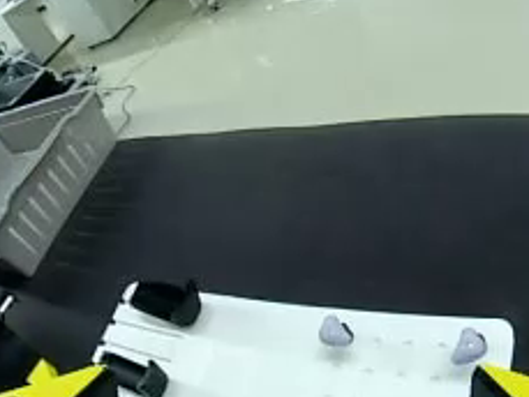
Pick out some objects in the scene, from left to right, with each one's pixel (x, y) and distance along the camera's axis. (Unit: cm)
1. black plastic clip: [176, 305]; 32.4 cm
2. gray plastic knob: [336, 333]; 27.2 cm
3. gray plastic knob: [470, 347]; 23.0 cm

